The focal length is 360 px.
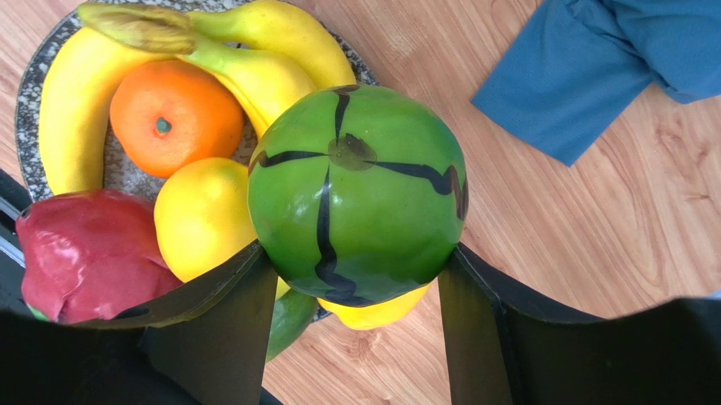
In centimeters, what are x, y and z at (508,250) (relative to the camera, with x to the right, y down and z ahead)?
(13.2, 4.3, 31.4)

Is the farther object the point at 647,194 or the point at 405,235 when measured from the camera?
the point at 647,194

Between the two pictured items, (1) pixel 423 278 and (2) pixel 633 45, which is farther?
(2) pixel 633 45

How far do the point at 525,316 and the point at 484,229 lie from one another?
0.831 feet

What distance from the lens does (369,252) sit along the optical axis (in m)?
0.103

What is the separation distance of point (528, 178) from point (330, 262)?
9.38 inches

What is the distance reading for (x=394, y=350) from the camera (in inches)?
13.84

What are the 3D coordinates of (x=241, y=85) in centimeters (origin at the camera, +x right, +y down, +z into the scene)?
(-5.8, -5.9, 18.4)

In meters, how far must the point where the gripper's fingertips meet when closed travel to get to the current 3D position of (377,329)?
0.219

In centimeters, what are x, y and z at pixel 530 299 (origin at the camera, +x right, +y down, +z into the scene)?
(3.9, 2.2, 8.1)

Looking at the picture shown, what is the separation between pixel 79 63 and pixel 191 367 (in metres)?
0.223

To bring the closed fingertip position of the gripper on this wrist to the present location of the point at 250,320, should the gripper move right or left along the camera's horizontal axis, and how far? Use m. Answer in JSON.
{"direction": "left", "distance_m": 0.031}

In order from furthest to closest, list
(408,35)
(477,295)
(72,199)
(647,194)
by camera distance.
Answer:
(647,194), (408,35), (72,199), (477,295)

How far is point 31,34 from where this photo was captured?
0.795ft

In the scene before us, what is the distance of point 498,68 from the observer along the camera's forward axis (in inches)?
10.03

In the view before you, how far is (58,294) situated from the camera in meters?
0.197

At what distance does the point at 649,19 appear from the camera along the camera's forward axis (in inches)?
8.23

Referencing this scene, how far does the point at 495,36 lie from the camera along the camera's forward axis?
25.1cm

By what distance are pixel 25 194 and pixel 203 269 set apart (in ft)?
0.681

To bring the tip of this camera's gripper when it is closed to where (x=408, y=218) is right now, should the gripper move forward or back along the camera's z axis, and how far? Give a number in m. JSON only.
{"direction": "back", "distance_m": 0.047}

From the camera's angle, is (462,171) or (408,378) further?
(408,378)

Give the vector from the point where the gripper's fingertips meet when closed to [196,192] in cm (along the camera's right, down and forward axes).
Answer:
(-8.2, -2.2, 3.9)

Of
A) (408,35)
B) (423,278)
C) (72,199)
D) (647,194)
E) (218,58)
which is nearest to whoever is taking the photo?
(423,278)

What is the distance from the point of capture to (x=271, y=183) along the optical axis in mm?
107

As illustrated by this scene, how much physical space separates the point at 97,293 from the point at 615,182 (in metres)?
0.375

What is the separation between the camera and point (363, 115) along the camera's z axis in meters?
0.106

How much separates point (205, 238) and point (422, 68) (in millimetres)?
183
